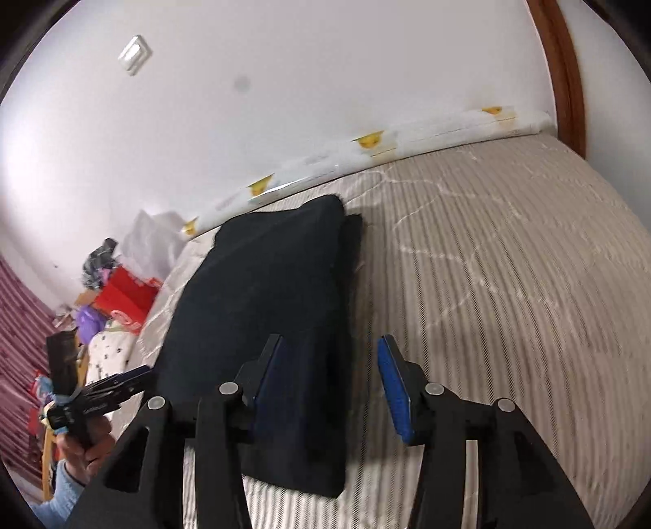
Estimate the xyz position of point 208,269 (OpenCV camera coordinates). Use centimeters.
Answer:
(-15.9, -1.1, 30.2)

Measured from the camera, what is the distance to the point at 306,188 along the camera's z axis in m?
0.457

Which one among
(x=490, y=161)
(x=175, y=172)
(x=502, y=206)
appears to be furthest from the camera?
(x=175, y=172)

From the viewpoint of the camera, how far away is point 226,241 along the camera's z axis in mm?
343

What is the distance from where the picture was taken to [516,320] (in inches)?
6.14

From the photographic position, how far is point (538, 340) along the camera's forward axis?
0.446 feet

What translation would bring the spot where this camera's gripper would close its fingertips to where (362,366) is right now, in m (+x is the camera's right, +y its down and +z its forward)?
(0.026, 0.036, 0.066)

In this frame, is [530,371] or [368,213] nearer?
[530,371]

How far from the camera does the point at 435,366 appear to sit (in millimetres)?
168

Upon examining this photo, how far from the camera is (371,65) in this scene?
1.038 ft

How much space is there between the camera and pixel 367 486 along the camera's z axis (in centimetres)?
12.8

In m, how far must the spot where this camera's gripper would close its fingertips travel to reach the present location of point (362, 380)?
0.078

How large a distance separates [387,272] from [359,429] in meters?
0.152

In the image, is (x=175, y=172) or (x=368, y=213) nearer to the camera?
(x=368, y=213)

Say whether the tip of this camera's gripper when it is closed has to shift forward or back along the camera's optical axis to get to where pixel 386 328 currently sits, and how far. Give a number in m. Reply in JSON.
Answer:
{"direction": "forward", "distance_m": 0.080}

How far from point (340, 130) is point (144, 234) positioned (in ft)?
1.927

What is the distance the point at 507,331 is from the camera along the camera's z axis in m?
0.155

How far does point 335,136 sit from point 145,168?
20.58 inches

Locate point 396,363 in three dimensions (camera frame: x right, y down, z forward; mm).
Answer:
(27, 35, 94)

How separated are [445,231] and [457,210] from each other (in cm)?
3.9

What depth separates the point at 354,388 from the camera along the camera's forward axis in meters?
0.185

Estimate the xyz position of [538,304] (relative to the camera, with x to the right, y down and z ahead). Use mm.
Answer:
(171, 22, 152)

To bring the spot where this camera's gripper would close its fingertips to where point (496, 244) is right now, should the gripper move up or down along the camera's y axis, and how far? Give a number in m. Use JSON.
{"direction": "up", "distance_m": 0.069}

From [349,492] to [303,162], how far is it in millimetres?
506

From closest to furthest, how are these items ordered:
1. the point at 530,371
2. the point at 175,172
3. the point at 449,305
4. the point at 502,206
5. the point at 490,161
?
1. the point at 530,371
2. the point at 449,305
3. the point at 502,206
4. the point at 490,161
5. the point at 175,172

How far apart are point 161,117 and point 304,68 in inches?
13.96

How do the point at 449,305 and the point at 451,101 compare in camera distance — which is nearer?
the point at 449,305
